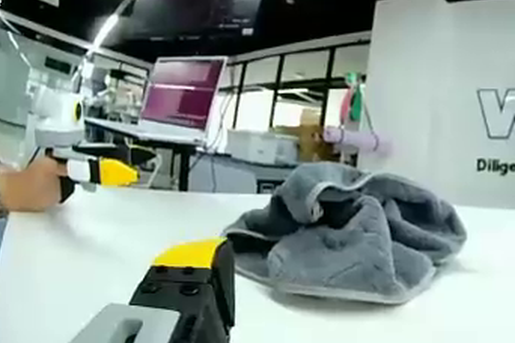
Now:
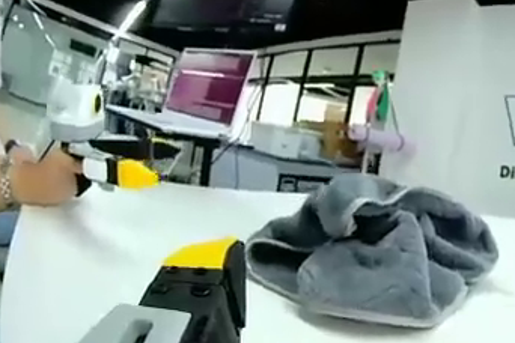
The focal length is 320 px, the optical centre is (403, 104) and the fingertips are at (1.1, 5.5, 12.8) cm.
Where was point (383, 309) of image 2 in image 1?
[346, 284]
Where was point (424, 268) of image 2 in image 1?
[387, 247]
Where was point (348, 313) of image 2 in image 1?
[314, 291]
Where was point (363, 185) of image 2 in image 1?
[326, 172]
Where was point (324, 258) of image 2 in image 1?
[293, 242]
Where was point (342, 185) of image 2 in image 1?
[305, 172]
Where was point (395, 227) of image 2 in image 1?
[358, 211]
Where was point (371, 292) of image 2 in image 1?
[335, 270]
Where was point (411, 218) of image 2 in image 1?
[374, 202]
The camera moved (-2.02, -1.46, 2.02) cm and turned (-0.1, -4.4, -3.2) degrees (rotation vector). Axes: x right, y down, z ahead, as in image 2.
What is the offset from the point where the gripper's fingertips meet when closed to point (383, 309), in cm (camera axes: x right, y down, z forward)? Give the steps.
In image 1: (346, 284)
Lens distortion: too large to triangulate
Depth ~ 21.8 cm
Right of the camera ~ -1.6 cm
Down from the camera ~ 16.5 cm
Offset = (right, down, depth) - fingertips = (-1.6, 16.5, 21.8) - (1.1, 5.5, 12.8) = (-2.7, 11.0, 9.0) cm
Would closing now pinch that exact spot? no
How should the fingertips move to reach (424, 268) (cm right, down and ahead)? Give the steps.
In image 1: (387, 247)
Lens distortion: too large to triangulate
Depth ~ 26.2 cm
Right of the camera ~ 1.9 cm
Down from the camera ~ 14.9 cm
Offset = (right, down, depth) - fingertips = (1.9, 14.9, 26.2) - (1.1, 5.5, 12.8) = (0.8, 9.4, 13.4) cm
Would closing now pinch that exact spot? no
